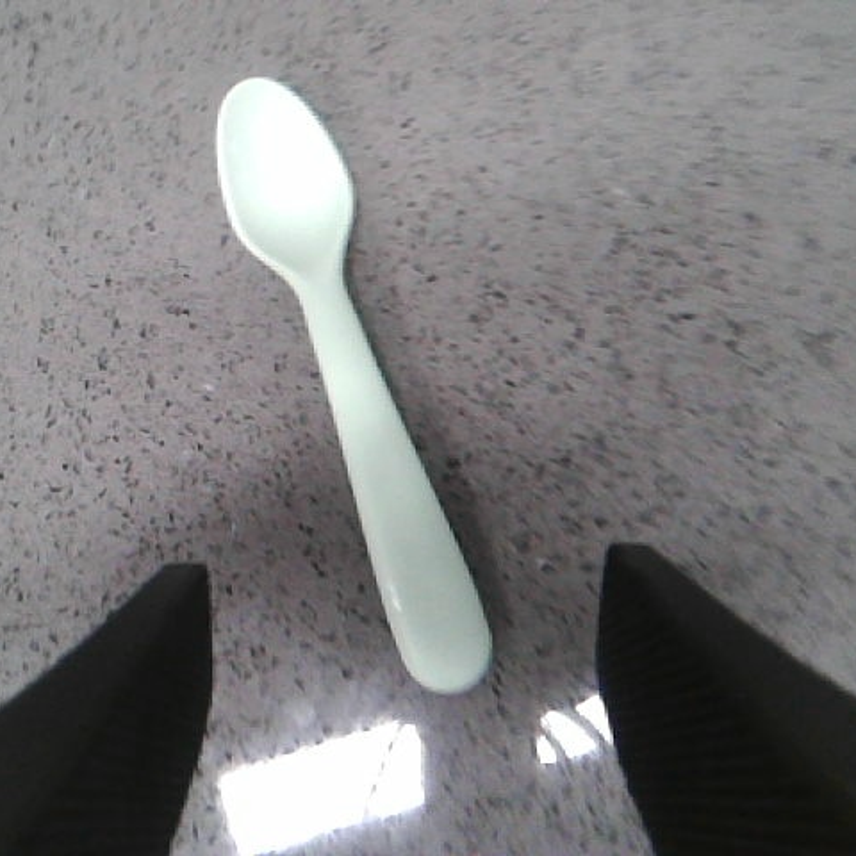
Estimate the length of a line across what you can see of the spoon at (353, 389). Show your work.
Physical span ≈ 16.6 cm
Opposite edges: (250, 78), (454, 693)
Span in the image = √((454 - 250)² + (693 - 78)²) = 648 px
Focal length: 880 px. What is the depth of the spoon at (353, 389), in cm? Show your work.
Distance = focal length × physical span / span in the image = 880 × 16.6 / 648 = 22.5 cm
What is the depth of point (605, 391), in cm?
22.7
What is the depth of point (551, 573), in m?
0.220
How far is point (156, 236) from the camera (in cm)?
24.3
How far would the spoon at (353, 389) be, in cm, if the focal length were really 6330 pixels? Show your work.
Distance = focal length × physical span / span in the image = 6330 × 16.6 / 648 = 162.2 cm
